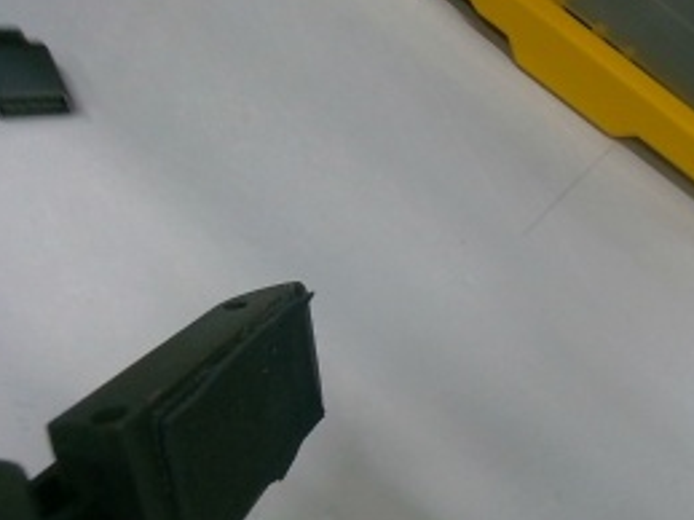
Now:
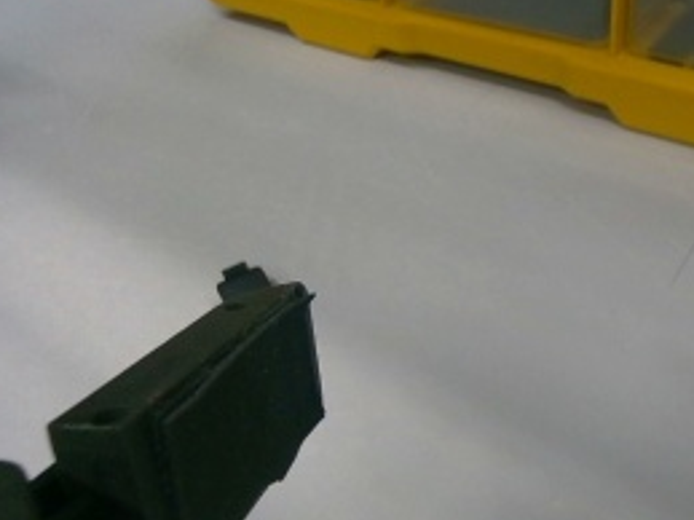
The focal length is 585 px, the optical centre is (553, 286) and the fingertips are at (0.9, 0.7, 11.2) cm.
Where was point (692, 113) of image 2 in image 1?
[585, 79]
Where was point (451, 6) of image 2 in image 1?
out of view
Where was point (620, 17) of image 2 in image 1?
out of view
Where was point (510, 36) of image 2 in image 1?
out of view
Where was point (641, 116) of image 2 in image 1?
[537, 61]
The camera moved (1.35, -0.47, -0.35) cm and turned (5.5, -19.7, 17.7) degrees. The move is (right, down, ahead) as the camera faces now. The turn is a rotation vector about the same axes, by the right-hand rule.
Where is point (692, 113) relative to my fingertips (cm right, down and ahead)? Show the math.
Match in image 1: (585, 79)
Lens distortion: small
With the camera's turn undone = (585, 79) rotated by (-5.5, 19.7, -17.7) degrees = (731, 98)
Parallax in x = 731 - 692 = 39 px
Pixels from centre = 731 - 553 = 178 px
Depth = (focal length * move right - pixels from centre * move ahead) / parallax = (585 * 1.35 - 178 * (-0.35)) / 39 = (789.75 - (-62.3)) / 39 = 852.05 / 39 = 21.8 cm
Right of the camera = (x - centre x) * depth / focal length = (692 - 553) * 21.8 / 585 = 5.2 cm
Down from the camera = (y - centre y) * depth / focal length = (113 - 286) * 21.8 / 585 = -6.4 cm
Offset = (right, down, depth) - fingertips = (5.2, -6.4, 21.8) - (0.9, 0.7, 11.2) = (4.3, -7.1, 10.6) cm
Between the fingers? no
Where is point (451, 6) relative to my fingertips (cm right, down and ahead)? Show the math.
Match in image 1: out of view, so can't triangulate
Depth ≈ 25.9 cm
Right of the camera = (x - centre x) * depth / focal length = (451 - 553) * 25.9 / 585 = -4.5 cm
Down from the camera = (y - centre y) * depth / focal length = (6 - 286) * 25.9 / 585 = -12.4 cm
Offset = (right, down, depth) - fingertips = (-4.5, -12.4, 25.9) - (0.9, 0.7, 11.2) = (-5.4, -13.1, 14.7) cm
Between the fingers? no
